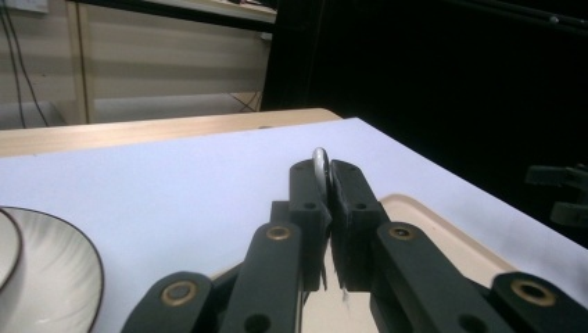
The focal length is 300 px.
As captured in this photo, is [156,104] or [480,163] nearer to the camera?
[480,163]

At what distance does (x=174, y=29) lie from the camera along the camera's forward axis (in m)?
1.356

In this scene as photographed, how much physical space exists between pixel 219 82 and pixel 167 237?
59.15 inches

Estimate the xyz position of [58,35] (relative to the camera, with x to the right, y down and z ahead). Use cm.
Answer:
(-85.3, -47.6, 108.2)

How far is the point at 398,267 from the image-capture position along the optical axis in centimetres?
6.0

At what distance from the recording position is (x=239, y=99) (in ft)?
5.957

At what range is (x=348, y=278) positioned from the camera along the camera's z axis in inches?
3.23

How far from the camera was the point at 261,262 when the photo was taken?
0.202 feet

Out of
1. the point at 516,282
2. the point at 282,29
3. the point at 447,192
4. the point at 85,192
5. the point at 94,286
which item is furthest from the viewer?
the point at 282,29

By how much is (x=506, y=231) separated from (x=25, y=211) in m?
0.581

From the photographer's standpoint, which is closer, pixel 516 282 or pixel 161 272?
pixel 516 282

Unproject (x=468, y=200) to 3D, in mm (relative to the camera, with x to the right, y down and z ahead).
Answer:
(294, 57, 508)

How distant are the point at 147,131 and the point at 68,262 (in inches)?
11.12

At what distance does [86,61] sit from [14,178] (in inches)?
45.05

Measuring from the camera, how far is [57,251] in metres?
0.219

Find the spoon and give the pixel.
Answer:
(319,158)

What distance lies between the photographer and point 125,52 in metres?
1.276

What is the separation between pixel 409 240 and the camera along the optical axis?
0.068 meters
